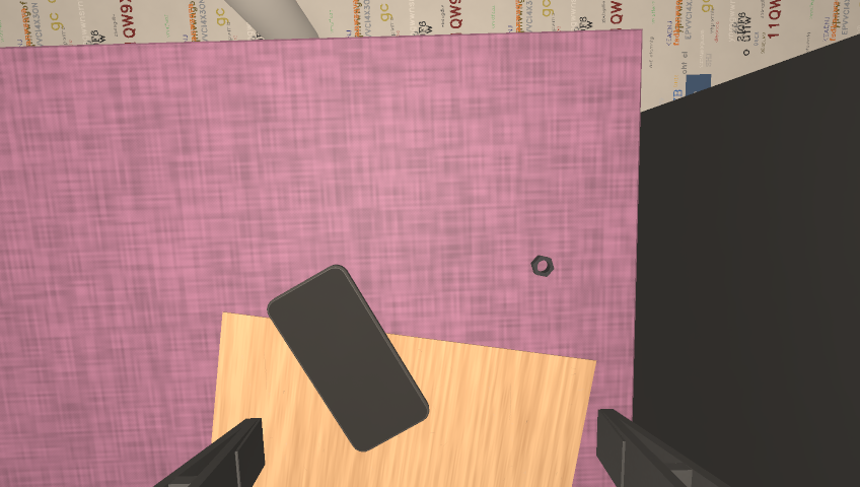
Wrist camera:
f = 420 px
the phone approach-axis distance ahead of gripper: 234 millimeters
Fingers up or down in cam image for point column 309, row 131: up
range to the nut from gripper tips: 263 millimeters
